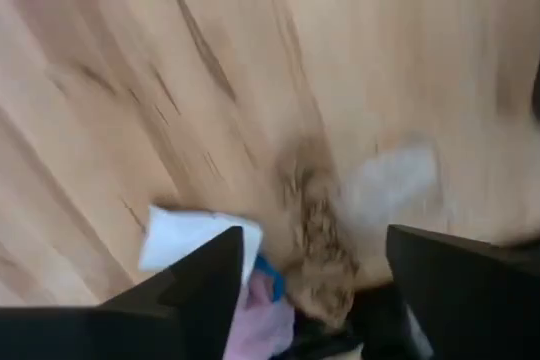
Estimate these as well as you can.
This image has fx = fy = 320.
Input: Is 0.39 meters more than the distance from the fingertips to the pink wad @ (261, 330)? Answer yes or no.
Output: Yes
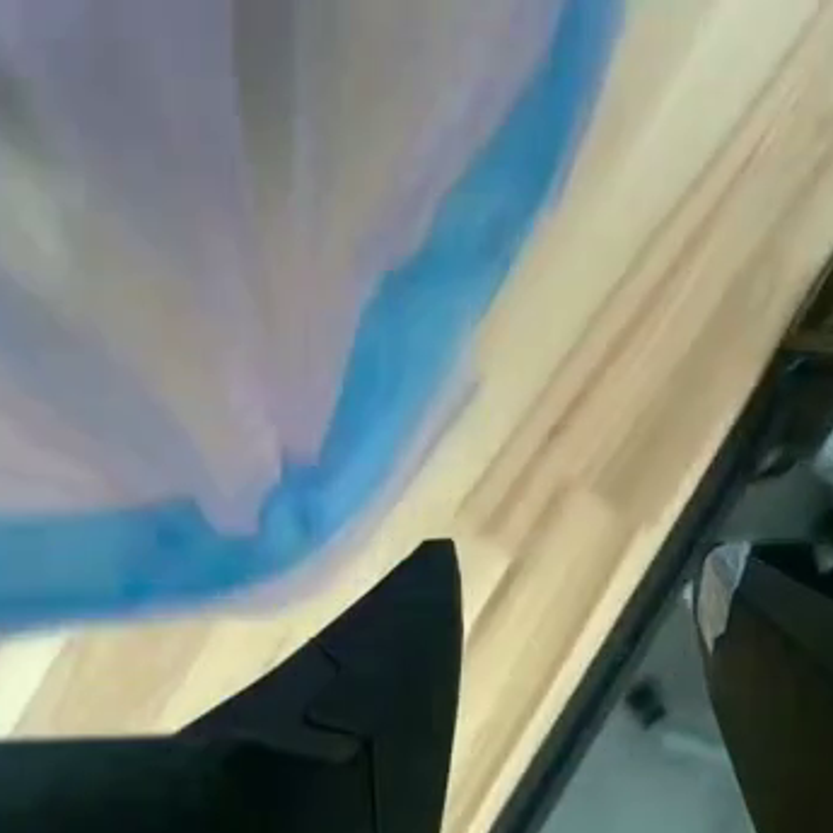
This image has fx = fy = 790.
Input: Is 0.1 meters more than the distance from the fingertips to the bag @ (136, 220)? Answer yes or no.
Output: No
